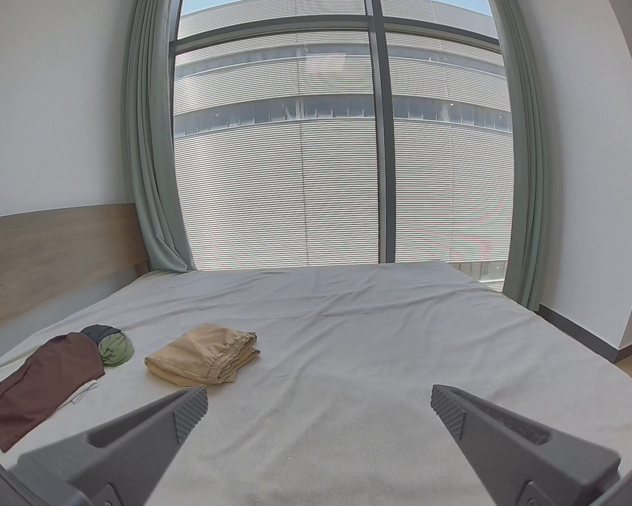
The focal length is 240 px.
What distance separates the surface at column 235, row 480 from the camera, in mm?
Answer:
262 mm.
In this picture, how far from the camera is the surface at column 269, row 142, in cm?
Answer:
147.7 cm.
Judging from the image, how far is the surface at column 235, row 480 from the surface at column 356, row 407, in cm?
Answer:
24.8 cm.
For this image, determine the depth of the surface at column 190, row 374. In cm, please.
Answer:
46.9 cm.
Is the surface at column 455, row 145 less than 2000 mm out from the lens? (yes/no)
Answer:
Yes.
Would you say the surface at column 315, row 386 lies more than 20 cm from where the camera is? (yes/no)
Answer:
Yes.
